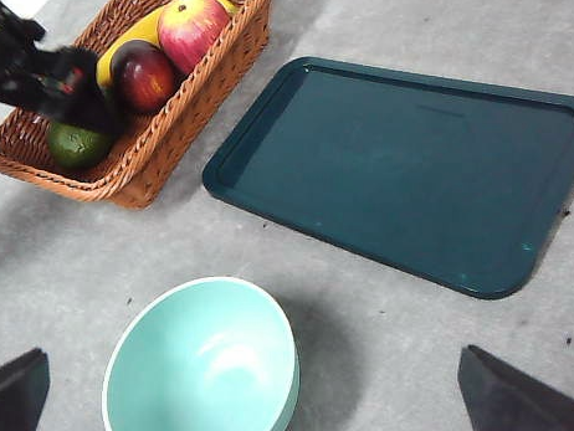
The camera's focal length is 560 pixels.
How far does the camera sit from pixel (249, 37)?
~50.7 centimetres
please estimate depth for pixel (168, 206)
~47.8 centimetres
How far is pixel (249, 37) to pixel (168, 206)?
~16.9 centimetres
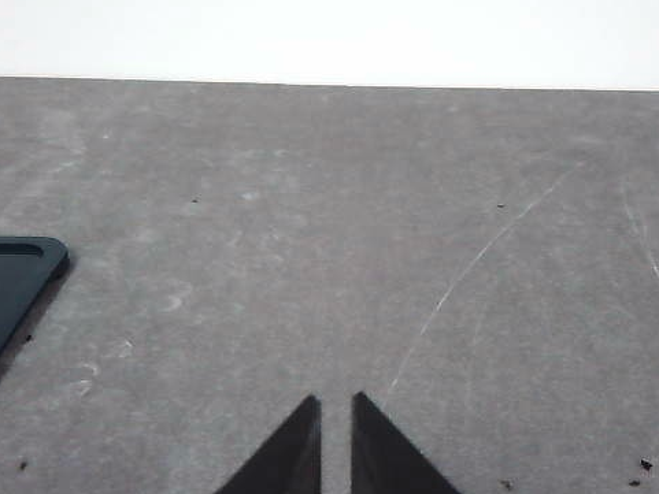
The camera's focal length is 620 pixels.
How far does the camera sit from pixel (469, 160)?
~53.0 centimetres
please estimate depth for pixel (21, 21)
~66.8 centimetres
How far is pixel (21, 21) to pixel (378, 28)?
~37.9 centimetres
